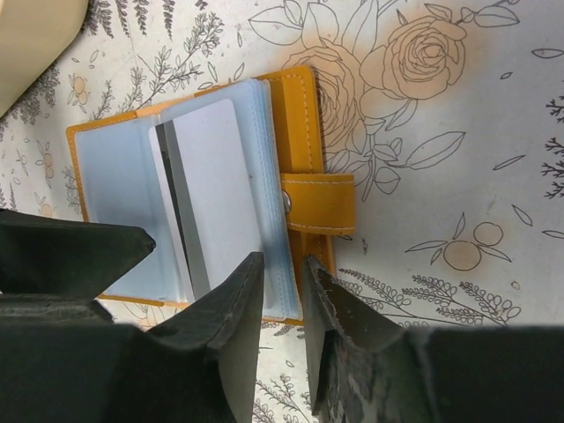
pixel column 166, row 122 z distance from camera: 173 millimeters
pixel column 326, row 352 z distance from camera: 71 millimeters
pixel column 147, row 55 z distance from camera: 189 millimeters
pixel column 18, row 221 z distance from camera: 173 millimeters
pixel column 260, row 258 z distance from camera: 138 millimeters
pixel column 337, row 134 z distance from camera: 144 millimeters
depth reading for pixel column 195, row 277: 181 millimeters
